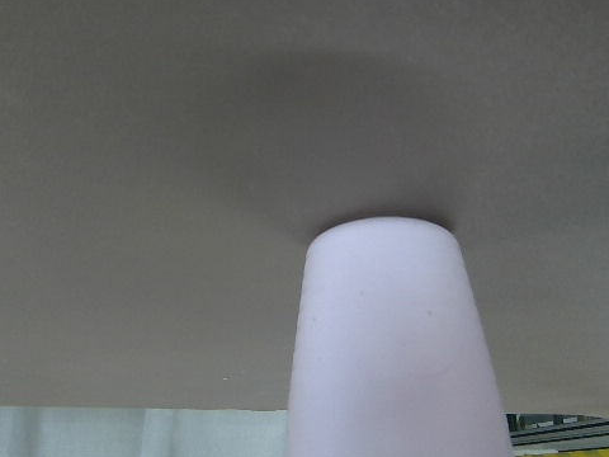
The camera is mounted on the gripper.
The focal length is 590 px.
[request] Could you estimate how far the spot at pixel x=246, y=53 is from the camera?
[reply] 12.7 cm.
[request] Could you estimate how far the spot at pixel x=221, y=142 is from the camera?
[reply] 16.0 cm.
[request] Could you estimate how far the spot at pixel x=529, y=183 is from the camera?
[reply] 18.5 cm.
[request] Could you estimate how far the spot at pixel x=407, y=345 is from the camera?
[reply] 17.8 cm.
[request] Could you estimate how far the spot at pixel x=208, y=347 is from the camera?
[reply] 40.4 cm.
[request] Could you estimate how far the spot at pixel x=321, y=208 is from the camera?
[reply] 20.1 cm.
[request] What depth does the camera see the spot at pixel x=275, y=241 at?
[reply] 22.8 cm.
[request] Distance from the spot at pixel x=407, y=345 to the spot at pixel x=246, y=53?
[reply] 9.9 cm.
